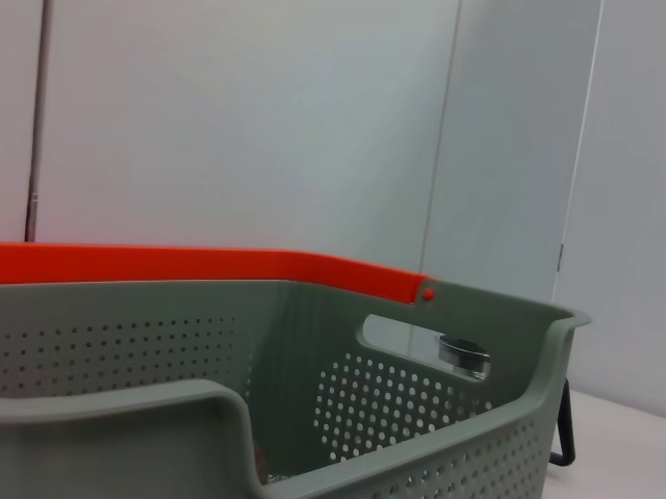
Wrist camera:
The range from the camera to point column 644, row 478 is 0.64 m.
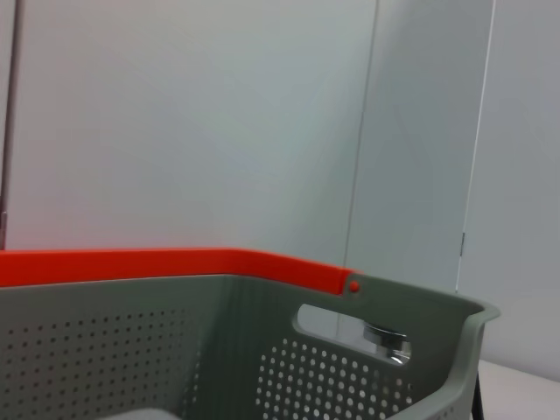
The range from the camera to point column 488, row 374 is 0.84 m.
